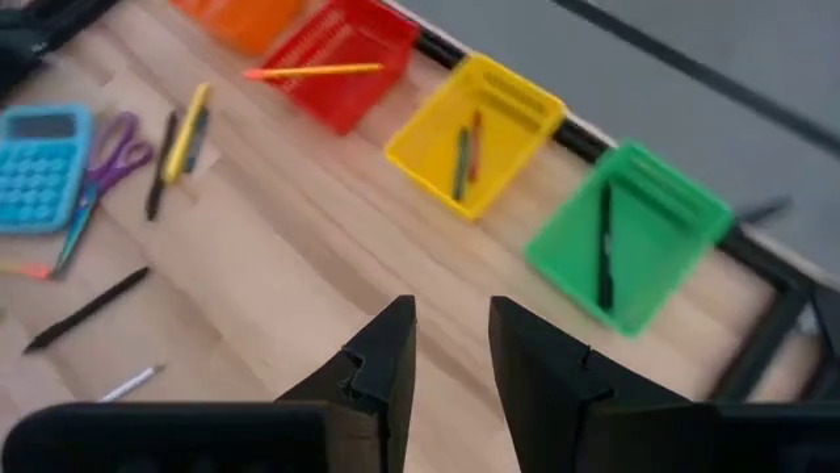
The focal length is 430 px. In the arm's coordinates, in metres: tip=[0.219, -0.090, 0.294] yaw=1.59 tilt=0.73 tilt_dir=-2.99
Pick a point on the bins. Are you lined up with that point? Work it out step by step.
Bins: at (479, 132)
Where the gripper would land if it went straight down: (466, 376)
Gap right in the picture ≈ 0.025 m
Gap up in the picture ≈ 0.259 m
Picture right, in the arm's axes = (cos(yaw), sin(yaw)) = (cos(1.59), sin(1.59)) = (-0.019, 1.000)
Picture up, in the arm's axes = (-sin(yaw), cos(yaw)) = (-1.000, -0.019)
Move = gap right × picture right + gap up × picture up = 0.025 × (-0.019, 1.000) + 0.259 × (-1.000, -0.019) = (-0.259, 0.020) m
New position = tip + move = (0.219, -0.090) + (-0.259, 0.020) = (-0.040, -0.070) m
Distance to move = √((-0.259)² + 0.020²) = 0.260 m
Lined up (within 0.02 m)? 0.260 ≥ 0.02, so no
